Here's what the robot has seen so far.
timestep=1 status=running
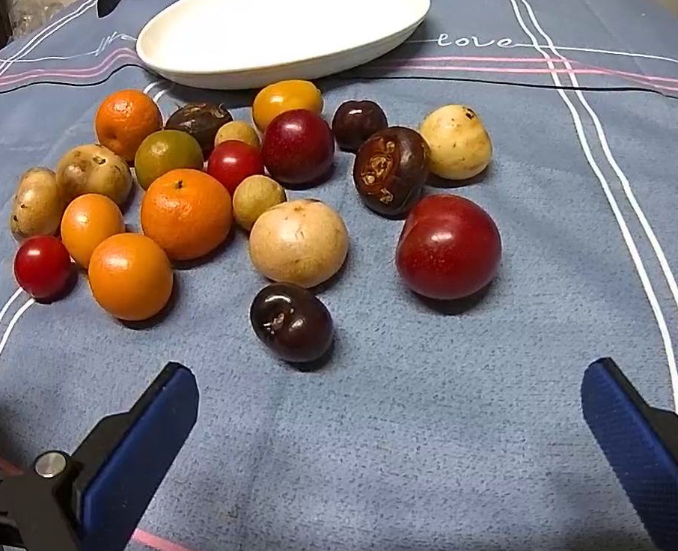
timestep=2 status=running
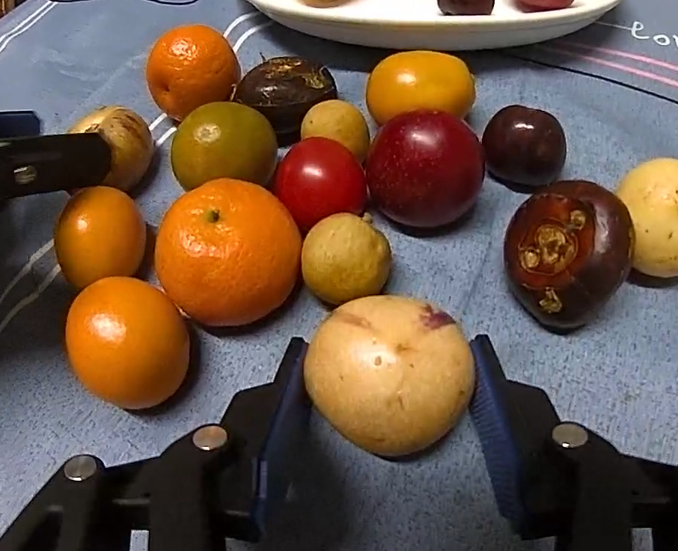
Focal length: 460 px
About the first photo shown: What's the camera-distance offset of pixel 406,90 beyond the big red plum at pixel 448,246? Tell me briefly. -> 0.125 m farther.
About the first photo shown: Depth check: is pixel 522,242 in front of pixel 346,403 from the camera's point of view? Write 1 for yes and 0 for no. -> 0
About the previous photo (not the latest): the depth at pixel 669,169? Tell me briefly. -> Depth: 0.218 m.
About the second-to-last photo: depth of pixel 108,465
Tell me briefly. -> Roughly 0.071 m.
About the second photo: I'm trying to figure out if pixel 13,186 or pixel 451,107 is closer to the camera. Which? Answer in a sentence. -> It looks like pixel 13,186 is nearer.
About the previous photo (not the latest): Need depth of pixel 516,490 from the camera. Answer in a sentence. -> Its depth is about 0.131 m.
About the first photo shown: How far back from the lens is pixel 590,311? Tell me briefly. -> Somewhere near 0.170 m.
